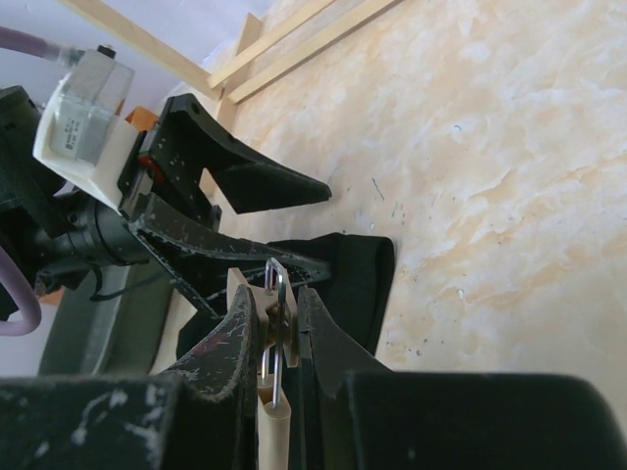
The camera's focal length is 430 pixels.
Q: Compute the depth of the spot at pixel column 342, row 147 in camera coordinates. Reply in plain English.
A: Estimated at 35.1 cm.
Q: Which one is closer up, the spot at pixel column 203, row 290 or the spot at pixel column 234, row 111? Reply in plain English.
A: Looks like the spot at pixel column 203, row 290.
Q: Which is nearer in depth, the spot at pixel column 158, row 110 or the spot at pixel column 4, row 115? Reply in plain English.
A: The spot at pixel column 4, row 115, by the look of it.
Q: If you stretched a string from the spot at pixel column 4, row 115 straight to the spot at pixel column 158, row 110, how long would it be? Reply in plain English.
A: About 63.0 cm, straight-line.
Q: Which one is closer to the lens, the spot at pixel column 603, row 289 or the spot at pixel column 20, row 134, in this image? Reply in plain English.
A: The spot at pixel column 603, row 289 is closer.
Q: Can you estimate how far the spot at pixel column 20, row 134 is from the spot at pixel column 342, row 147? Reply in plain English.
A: It's about 22.5 cm.
